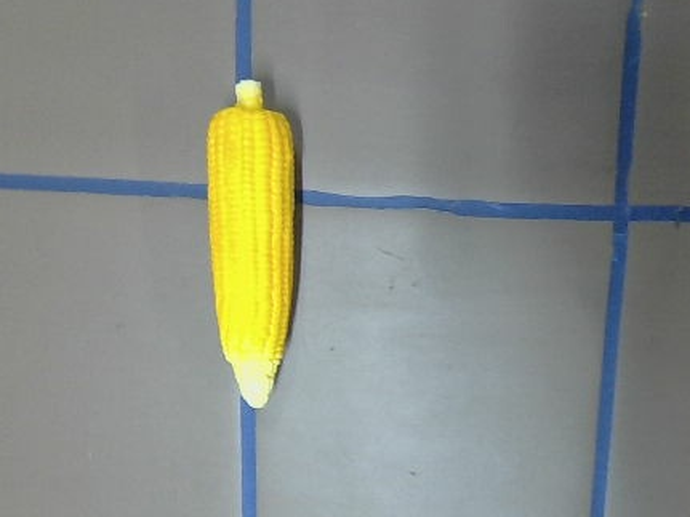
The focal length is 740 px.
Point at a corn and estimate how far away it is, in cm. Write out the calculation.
Pixel: (250, 152)
Endpoints: (250, 80), (250, 405)
Size in pixels = 405 - 80 = 325 px
Real size ≈ 19.8 cm
Depth = focal length · real size / size in pixels = 740 · 19.8 / 325 = 45.1 cm
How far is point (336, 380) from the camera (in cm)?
50.0
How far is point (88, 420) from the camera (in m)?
0.504
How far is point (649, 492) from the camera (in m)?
0.516
